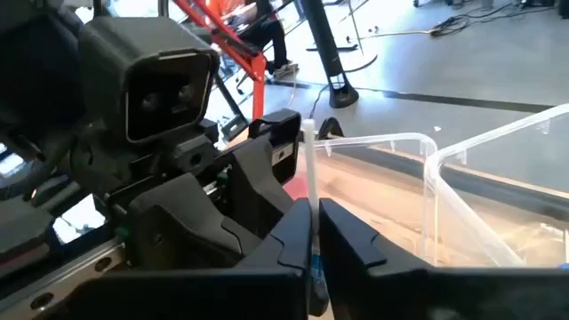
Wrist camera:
Input: how far away is the point at column 536, row 59 from the camera in this shot
Use meters.
Output: 1.83m
Input: Could you estimate how far the point at column 102, row 47 is from the camera in meters?
Output: 0.11m
Input: Estimate the extra distance from the camera to the point at column 414, row 68 compared with the point at column 545, row 69. Use meters.
Output: 0.59m
Input: Depth to the point at column 496, row 48, please. Use meters.
Output: 2.08m
